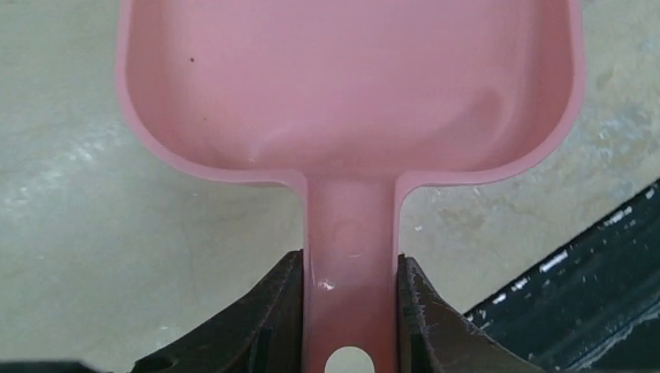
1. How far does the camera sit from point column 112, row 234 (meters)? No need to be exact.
0.23 m.
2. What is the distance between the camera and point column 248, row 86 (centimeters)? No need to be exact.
Point column 248, row 86 sits about 17 cm away.
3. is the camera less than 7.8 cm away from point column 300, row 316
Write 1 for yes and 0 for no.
0
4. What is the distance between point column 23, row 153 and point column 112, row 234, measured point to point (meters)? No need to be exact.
My estimate is 0.05 m.
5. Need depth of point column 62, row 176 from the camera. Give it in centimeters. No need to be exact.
Close to 23 cm.
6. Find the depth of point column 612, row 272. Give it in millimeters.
Somewhere near 266 mm.
